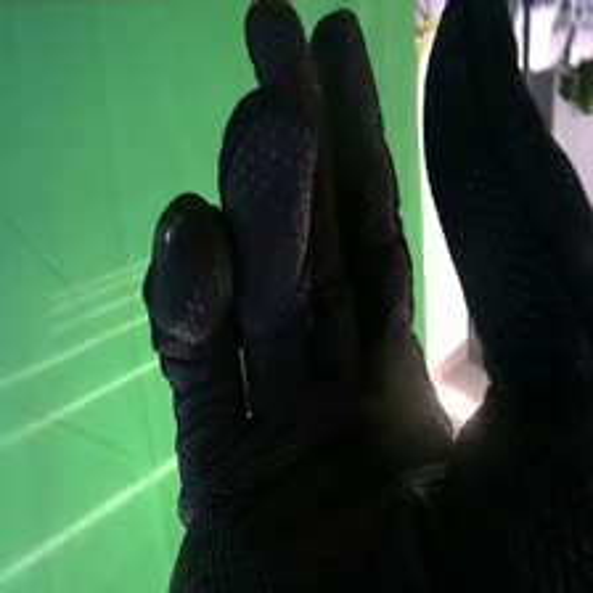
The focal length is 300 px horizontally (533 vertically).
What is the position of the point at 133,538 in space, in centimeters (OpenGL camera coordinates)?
(-39.1, -32.5, -69.9)

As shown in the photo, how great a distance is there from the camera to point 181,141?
68.0cm

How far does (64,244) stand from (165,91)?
10.72 inches

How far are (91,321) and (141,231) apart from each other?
14.7 centimetres

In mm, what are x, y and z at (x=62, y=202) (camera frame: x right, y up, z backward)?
(-475, 103, -593)

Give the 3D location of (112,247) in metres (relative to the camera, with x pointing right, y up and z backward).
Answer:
(-0.399, 0.056, -0.634)

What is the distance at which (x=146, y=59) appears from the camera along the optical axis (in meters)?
0.638

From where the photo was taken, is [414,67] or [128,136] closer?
[128,136]

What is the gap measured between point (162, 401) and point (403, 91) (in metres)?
0.866

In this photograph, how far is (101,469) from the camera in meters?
0.655

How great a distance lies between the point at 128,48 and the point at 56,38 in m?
0.117

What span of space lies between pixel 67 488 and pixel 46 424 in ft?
0.289

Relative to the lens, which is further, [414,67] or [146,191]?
[414,67]

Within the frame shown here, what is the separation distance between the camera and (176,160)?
2.225ft

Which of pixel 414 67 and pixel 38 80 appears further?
pixel 414 67

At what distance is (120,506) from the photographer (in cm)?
67.9

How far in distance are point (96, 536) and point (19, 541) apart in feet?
0.417

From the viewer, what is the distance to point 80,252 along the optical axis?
61.3cm

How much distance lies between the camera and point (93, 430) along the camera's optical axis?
642 millimetres

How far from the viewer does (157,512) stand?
0.723 metres

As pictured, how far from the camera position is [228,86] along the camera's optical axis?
729 millimetres
